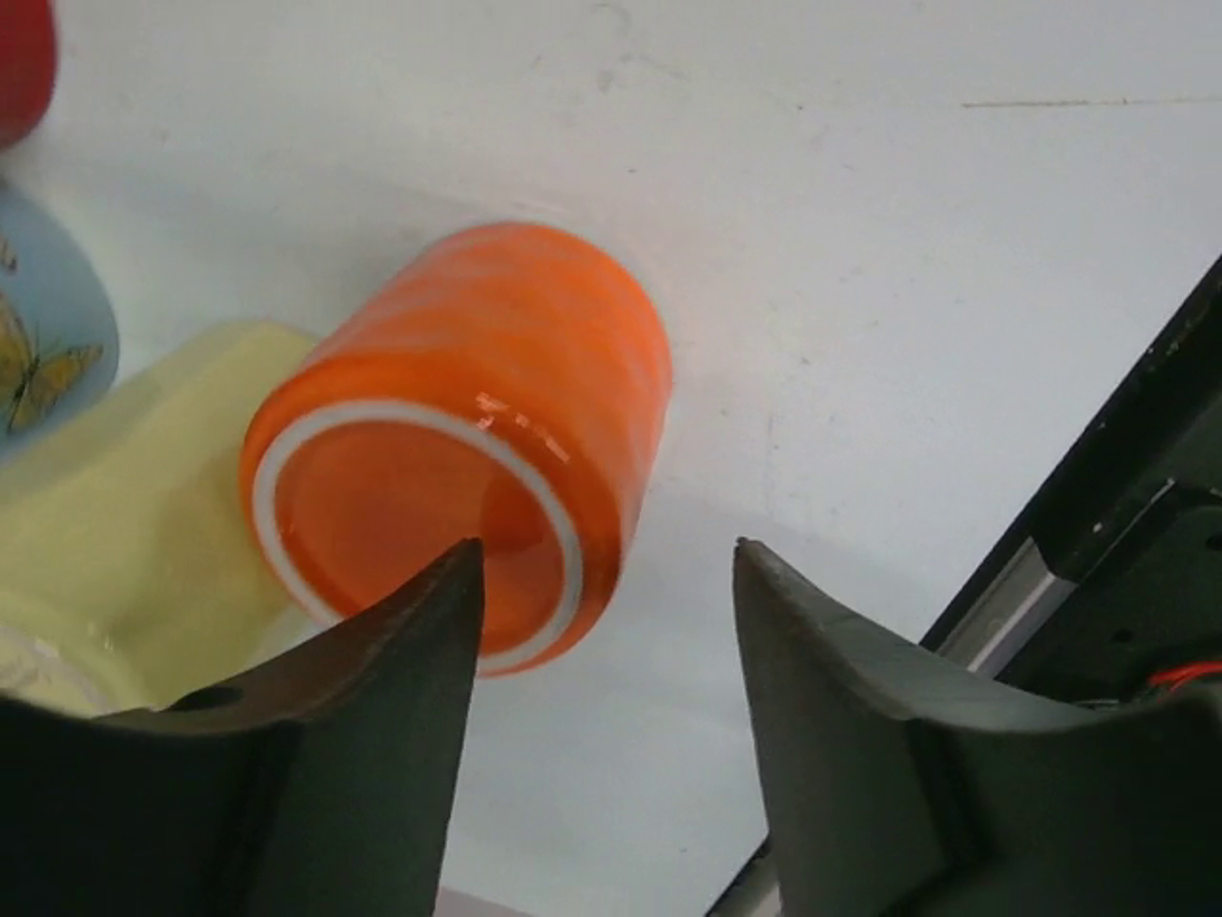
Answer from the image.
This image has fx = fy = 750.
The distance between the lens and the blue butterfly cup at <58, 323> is 8 inches.
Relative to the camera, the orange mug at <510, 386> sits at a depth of 5 inches.
